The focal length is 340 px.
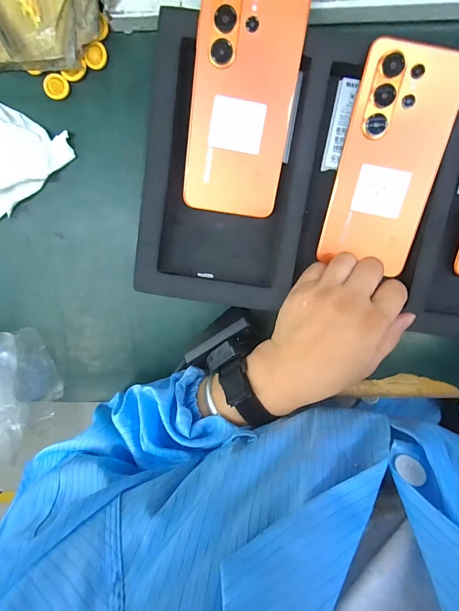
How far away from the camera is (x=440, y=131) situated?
26.2 centimetres

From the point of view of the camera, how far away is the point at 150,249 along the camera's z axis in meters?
0.289

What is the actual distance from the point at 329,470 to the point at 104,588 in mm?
137

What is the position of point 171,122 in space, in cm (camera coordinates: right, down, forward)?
(-4.6, -14.6, 27.0)

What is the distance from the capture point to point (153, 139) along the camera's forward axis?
0.902ft

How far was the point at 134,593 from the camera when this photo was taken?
16.4 centimetres

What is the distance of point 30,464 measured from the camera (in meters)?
0.305

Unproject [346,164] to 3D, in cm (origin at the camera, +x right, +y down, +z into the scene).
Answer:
(9.4, -11.4, 27.3)

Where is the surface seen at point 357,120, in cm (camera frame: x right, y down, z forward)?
(10.0, -14.4, 26.3)

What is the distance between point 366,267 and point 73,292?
264 mm

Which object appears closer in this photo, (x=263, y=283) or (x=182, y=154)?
(x=182, y=154)

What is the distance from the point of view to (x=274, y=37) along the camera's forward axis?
24.9cm

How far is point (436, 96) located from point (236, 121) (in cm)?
15.1

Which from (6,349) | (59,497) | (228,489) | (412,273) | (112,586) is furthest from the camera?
(6,349)

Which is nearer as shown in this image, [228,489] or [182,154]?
[228,489]

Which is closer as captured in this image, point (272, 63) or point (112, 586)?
point (112, 586)

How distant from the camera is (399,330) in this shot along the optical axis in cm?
27.7

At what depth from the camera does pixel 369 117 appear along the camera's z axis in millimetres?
262

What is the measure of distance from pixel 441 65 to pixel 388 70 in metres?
0.038

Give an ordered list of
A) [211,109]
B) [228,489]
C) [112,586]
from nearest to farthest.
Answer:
[112,586] → [228,489] → [211,109]

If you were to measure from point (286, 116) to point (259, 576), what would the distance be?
29.5cm

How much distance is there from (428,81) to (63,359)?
0.390m

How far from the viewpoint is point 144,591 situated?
0.163m
